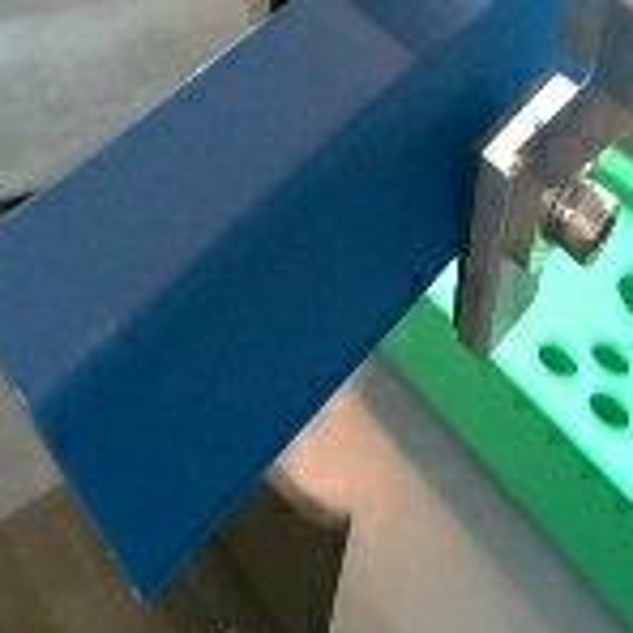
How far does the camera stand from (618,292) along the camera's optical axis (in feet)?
1.28

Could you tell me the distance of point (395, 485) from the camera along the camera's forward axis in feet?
1.10

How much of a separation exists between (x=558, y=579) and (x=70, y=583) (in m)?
0.22

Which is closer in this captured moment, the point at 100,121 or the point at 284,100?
the point at 284,100

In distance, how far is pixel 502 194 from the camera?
121mm

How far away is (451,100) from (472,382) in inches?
8.99

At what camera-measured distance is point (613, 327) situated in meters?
0.35

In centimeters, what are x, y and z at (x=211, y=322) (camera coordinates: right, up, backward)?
(-1.6, -0.1, -10.5)

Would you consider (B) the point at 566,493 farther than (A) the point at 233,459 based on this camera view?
Yes

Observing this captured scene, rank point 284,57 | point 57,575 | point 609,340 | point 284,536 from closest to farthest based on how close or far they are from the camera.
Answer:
point 284,57 → point 284,536 → point 57,575 → point 609,340

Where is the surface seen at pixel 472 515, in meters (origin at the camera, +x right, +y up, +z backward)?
(0.079, -0.075, -0.329)

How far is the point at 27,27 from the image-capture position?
435 millimetres

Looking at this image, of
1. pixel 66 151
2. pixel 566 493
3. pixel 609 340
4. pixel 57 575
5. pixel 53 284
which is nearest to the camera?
pixel 53 284

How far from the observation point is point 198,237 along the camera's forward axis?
0.339 ft

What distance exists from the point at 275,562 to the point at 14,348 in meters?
0.18

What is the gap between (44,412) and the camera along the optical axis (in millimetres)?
92

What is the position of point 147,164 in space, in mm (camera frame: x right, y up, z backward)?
(-28, 19, -113)

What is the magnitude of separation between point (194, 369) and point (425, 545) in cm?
23.3

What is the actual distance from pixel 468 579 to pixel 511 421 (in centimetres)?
6.3

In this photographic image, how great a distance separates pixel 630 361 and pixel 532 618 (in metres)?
0.12

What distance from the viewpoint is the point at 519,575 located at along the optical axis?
12.23 inches

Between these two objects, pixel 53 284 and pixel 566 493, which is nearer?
pixel 53 284

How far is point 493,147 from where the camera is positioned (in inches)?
4.76
